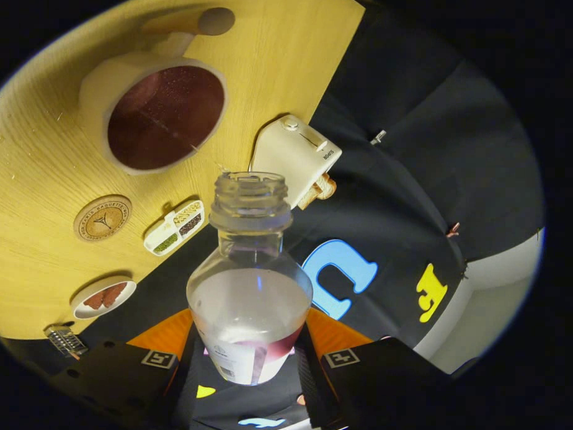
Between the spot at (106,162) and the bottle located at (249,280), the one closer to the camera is the bottle located at (249,280).
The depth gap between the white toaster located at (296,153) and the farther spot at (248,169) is 14.3 cm.
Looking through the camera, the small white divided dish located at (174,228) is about 35.3 cm away.
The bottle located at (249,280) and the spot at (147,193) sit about 26.1 cm from each other.
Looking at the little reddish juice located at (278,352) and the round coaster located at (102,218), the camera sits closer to the little reddish juice.
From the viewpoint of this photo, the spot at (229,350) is 7.9 cm away.
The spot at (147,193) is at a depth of 24.9 cm.
